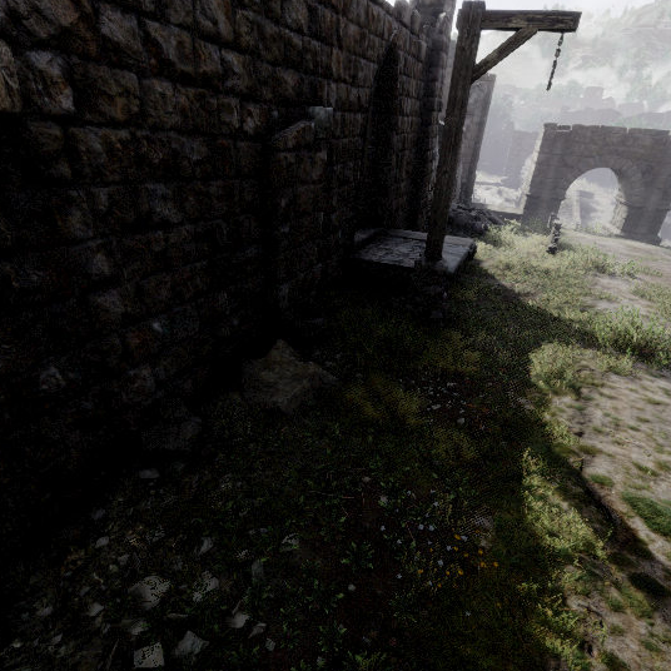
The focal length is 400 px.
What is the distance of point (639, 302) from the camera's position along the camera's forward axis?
8.98 m

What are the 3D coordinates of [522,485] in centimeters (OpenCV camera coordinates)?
(191, 153, 394)

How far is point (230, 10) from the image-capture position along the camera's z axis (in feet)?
13.8

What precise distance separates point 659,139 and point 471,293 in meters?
20.9

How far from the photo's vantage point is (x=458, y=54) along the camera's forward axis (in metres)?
5.75

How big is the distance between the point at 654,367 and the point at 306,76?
6.90 metres

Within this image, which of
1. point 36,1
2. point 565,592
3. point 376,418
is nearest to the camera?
point 36,1

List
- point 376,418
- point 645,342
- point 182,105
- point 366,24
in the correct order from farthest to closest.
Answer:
point 366,24, point 645,342, point 376,418, point 182,105

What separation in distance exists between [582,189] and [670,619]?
193 feet

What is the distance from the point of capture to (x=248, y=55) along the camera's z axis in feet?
15.0

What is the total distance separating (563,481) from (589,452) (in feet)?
2.52

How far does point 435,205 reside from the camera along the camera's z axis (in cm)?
671

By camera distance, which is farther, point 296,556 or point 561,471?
point 561,471

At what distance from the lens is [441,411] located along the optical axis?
17.2 ft

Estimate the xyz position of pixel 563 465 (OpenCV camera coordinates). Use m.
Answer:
(2.50, 1.42, 4.22)

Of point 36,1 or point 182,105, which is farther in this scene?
point 182,105

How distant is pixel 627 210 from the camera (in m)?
22.8

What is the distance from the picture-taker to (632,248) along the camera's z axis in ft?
51.2

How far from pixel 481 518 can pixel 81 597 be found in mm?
3407

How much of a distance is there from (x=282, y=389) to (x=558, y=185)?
80.5 feet

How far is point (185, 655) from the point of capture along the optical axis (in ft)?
8.81

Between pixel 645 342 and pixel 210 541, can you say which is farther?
pixel 645 342

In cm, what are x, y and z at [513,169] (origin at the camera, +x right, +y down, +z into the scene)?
(2257, -2080, 5031)
